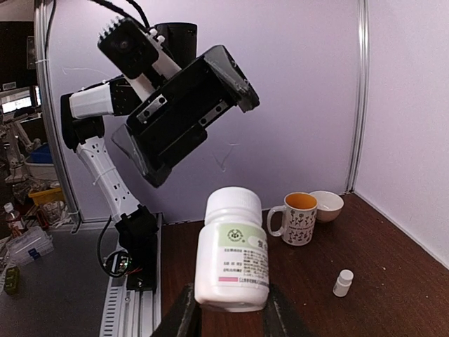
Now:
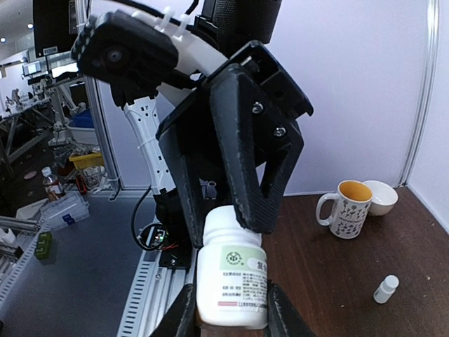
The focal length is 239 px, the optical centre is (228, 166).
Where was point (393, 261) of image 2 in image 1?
[347, 259]
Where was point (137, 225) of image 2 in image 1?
[102, 253]
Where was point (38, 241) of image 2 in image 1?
[7, 276]
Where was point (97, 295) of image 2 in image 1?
[71, 323]
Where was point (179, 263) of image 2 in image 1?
[145, 285]
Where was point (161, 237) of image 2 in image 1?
[125, 263]
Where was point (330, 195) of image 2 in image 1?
[277, 208]
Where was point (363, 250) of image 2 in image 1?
[316, 254]
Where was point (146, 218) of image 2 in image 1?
[109, 247]
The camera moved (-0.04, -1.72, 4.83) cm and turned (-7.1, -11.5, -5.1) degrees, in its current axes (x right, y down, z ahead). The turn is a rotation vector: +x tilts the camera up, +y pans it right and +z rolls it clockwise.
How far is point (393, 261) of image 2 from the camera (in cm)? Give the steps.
Same point in image 1: (347, 259)
Lens distortion: too large to triangulate
Estimated depth ≈ 43.0 cm
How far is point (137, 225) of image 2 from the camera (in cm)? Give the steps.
Same point in image 1: (102, 253)
Lens distortion: too large to triangulate
Estimated depth ≈ 58.8 cm
